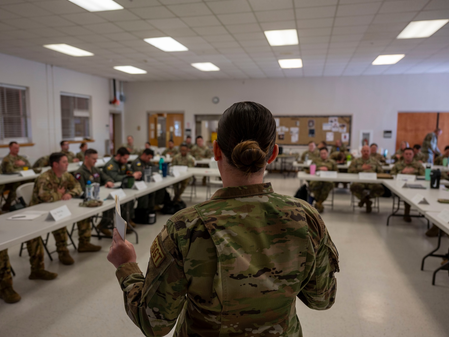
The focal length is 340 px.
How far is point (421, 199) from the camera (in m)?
3.953
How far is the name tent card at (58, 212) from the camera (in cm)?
310.9
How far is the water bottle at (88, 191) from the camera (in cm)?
372.3
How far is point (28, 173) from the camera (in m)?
6.090
